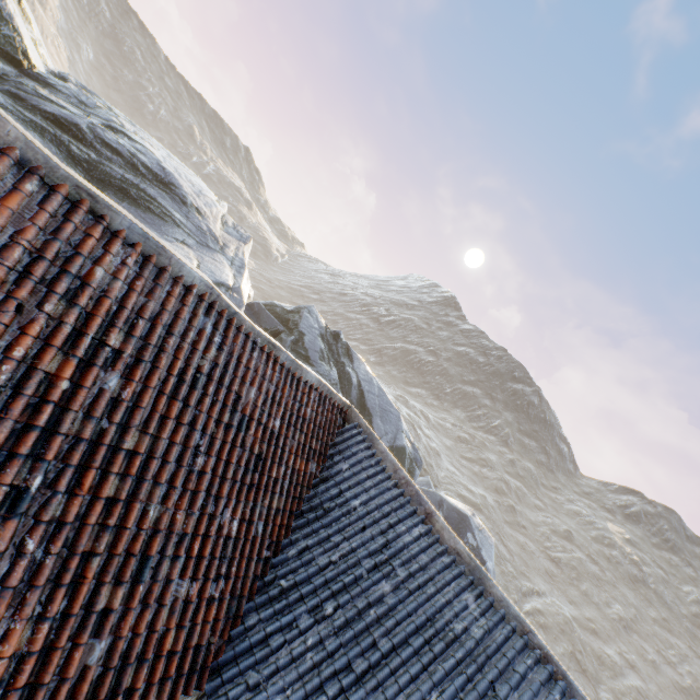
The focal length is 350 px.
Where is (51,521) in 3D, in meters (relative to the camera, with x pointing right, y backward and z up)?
(-2.47, -2.90, -1.42)

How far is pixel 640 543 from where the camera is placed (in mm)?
76688

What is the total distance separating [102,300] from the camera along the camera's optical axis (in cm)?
336

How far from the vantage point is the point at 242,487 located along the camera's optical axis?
4812 mm

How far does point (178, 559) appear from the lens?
3848 millimetres

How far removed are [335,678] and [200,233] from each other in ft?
63.6

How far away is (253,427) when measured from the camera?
16.6 ft

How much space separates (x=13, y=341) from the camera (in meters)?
2.76

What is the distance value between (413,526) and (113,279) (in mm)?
5647

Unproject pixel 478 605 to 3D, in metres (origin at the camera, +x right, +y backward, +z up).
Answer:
(1.89, -5.15, -3.76)

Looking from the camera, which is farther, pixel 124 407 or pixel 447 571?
pixel 447 571

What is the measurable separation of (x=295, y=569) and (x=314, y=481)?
4.79ft

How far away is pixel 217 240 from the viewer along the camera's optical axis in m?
19.6

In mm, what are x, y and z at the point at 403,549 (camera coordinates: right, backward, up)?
(857, -5652, -3224)

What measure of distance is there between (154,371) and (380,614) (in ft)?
14.5

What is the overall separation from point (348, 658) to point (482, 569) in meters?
2.38

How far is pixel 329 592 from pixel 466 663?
1975 mm

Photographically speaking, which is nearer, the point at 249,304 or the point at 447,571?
the point at 447,571

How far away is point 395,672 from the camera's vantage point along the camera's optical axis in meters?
4.44

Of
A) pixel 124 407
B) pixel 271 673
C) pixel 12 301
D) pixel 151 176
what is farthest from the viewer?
pixel 151 176

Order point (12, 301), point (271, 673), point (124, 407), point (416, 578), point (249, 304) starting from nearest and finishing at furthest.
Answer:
point (12, 301)
point (124, 407)
point (271, 673)
point (416, 578)
point (249, 304)

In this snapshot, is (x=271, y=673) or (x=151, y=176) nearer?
(x=271, y=673)

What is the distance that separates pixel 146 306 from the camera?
3740 mm
